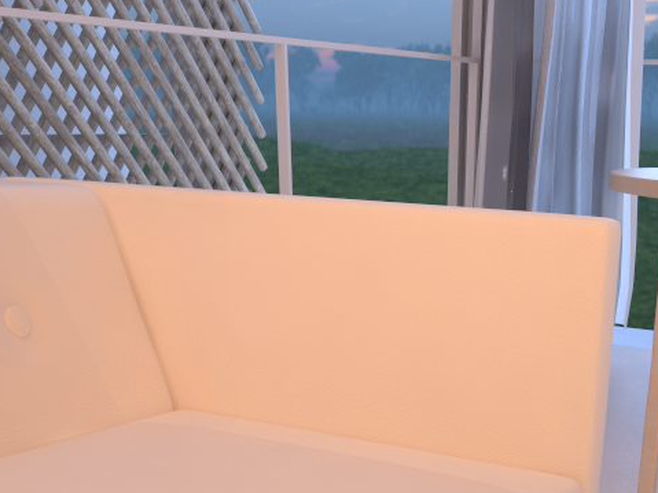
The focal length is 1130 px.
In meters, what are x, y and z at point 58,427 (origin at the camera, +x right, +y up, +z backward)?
(-0.18, -0.11, -0.78)

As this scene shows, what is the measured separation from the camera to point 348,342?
78 centimetres

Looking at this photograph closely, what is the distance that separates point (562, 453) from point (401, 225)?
0.56 ft

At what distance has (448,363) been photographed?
739 mm

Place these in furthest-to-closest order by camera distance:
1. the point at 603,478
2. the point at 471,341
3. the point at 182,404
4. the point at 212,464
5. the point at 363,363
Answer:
the point at 603,478 > the point at 182,404 > the point at 363,363 > the point at 471,341 > the point at 212,464

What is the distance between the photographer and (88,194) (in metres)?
0.88

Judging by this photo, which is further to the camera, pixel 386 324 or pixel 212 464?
pixel 386 324

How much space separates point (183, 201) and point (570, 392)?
0.31 metres

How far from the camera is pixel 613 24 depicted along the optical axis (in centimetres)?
214

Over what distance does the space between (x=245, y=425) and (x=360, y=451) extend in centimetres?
11

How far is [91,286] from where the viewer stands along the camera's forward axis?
85 centimetres

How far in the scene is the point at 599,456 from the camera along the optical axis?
699 millimetres

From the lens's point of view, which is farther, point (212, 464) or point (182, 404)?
point (182, 404)

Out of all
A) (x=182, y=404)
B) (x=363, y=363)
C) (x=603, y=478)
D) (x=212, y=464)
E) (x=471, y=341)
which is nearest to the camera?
(x=212, y=464)

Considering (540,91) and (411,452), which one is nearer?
(411,452)

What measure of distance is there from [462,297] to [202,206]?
0.20m

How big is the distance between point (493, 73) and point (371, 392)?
1.44m

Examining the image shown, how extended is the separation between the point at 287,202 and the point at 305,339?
84mm

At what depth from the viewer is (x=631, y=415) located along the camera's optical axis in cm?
173

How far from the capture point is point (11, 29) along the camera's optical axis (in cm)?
371

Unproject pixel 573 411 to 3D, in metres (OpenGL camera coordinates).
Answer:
(0.15, -0.09, -0.69)

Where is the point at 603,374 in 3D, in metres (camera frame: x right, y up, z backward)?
(0.16, -0.07, -0.69)

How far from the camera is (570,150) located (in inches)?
86.8
